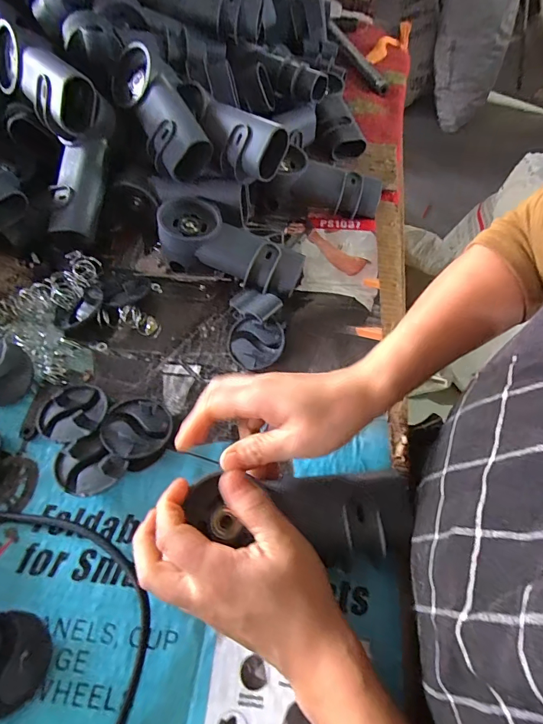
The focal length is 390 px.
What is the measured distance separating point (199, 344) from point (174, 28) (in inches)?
16.26

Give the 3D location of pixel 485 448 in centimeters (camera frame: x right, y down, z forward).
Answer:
(11.1, 4.5, 20.2)

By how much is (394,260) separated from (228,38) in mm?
366

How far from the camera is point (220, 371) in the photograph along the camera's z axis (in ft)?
1.274

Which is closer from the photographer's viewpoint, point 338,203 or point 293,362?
point 293,362

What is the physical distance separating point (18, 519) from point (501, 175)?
8.259ft

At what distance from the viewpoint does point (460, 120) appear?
228.9 cm

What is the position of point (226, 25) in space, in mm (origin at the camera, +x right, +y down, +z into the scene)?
(-58, -435, 504)

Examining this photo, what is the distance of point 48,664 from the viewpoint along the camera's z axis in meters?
0.256

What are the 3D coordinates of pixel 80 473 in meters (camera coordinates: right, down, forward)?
(-0.151, 0.088, 0.309)

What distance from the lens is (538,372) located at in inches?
7.63

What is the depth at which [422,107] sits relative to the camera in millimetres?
2264

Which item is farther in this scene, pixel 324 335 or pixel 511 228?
pixel 324 335

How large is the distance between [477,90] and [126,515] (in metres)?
2.839

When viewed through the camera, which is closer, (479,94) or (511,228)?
(511,228)

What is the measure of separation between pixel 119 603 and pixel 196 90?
506 millimetres

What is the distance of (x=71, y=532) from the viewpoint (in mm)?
297

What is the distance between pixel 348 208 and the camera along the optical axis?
50.7 cm

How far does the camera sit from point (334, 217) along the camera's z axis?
1.684 ft

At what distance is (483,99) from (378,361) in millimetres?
2767

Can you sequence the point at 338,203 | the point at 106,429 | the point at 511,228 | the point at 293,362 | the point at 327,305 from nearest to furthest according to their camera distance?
1. the point at 511,228
2. the point at 106,429
3. the point at 293,362
4. the point at 327,305
5. the point at 338,203

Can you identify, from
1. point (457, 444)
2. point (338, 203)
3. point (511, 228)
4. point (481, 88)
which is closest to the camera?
point (457, 444)

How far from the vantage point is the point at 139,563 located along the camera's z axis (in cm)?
24.3
